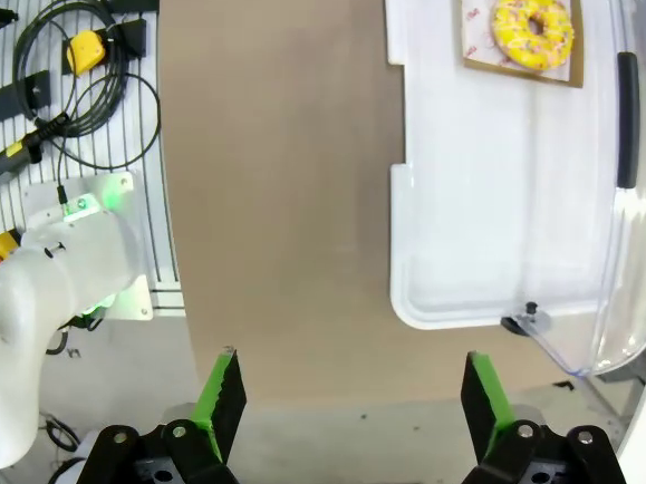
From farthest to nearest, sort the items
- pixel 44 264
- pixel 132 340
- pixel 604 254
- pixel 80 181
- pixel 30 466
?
pixel 30 466, pixel 132 340, pixel 80 181, pixel 604 254, pixel 44 264

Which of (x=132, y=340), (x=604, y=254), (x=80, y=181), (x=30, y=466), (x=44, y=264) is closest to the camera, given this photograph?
(x=44, y=264)

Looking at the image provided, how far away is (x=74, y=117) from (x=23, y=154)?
103 millimetres

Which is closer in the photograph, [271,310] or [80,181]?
[271,310]

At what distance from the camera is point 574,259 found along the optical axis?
0.430 m

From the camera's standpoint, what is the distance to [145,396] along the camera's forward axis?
1.530m

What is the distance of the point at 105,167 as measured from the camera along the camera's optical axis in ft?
1.826

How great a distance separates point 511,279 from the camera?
0.437 metres

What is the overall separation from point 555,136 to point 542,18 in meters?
0.134

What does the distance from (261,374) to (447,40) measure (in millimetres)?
439

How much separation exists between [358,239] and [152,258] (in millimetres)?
354

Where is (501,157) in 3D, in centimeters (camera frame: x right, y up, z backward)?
(19.1, 9.1, -40.0)

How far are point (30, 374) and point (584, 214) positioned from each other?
0.642m

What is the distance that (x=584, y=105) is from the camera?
37.9 centimetres

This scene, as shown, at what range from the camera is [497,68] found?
367 millimetres

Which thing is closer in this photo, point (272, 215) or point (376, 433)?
point (272, 215)

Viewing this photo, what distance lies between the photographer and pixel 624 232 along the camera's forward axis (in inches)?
8.90

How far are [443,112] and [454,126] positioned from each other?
19 millimetres

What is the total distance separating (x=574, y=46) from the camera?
344 mm

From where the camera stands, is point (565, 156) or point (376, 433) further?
point (376, 433)

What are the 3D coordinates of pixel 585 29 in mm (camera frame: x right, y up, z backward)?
(301, 249, -352)

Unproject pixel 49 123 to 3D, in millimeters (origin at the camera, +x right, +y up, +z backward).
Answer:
(-422, 185, -505)

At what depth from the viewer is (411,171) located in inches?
15.41
